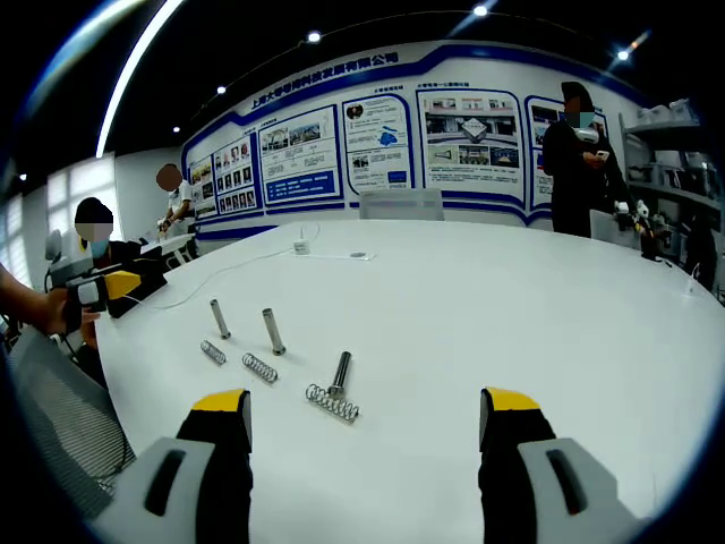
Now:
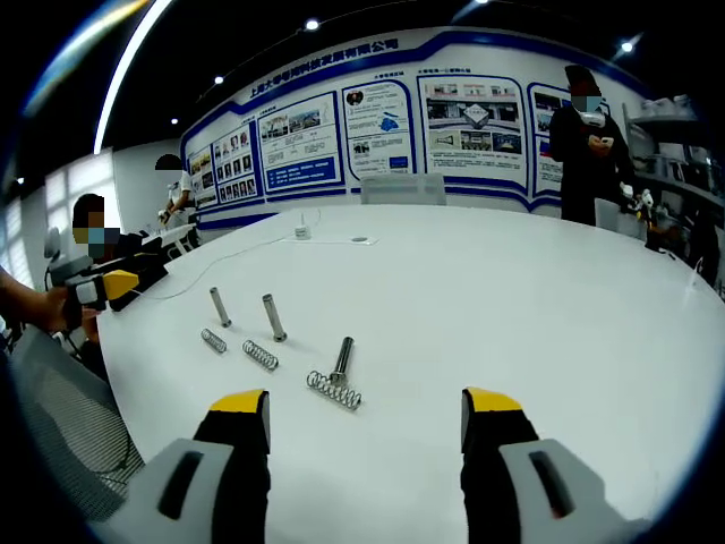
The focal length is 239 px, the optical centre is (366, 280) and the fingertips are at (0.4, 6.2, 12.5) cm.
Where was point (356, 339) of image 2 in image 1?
[354, 353]
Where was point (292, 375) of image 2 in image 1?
[291, 388]
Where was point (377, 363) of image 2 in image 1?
[376, 377]
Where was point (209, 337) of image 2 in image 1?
[208, 348]
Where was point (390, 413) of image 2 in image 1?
[387, 426]
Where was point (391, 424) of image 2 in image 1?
[388, 437]
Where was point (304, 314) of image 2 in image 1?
[303, 328]
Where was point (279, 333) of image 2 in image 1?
[278, 347]
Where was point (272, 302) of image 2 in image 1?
[272, 316]
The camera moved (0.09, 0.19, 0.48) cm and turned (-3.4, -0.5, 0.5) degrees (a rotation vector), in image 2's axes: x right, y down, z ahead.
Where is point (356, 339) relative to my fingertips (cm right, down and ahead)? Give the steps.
Same point in image 1: (354, 353)
Lens distortion: small
Corrected for the turn = (354, 353) rotated by (3.4, 0.5, -0.5) degrees = (357, 338)
Parallax in x = 357 - 356 = 1 px, too small to triangulate
Depth ≈ 25.8 cm
Right of the camera = (x - centre x) * depth / focal length = (356 - 366) * 25.8 / 239 = -1.1 cm
Down from the camera = (y - centre y) * depth / focal length = (339 - 280) * 25.8 / 239 = 6.4 cm
Offset = (right, down, depth) - fingertips = (-1.1, 6.4, 25.8) - (0.4, 6.2, 12.5) = (-1.5, 0.2, 13.3) cm
Would closing now pinch that exact spot? no
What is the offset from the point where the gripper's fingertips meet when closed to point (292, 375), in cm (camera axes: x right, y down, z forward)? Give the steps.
Same point in image 1: (291, 388)
Lens distortion: too large to triangulate
Depth ≈ 21.2 cm
Right of the camera ≈ -7.2 cm
Down from the camera ≈ 9.2 cm
Offset = (right, down, depth) - fingertips = (-7.2, 9.2, 21.2) - (0.4, 6.2, 12.5) = (-7.6, 3.0, 8.7) cm
Would closing now pinch that exact spot? no
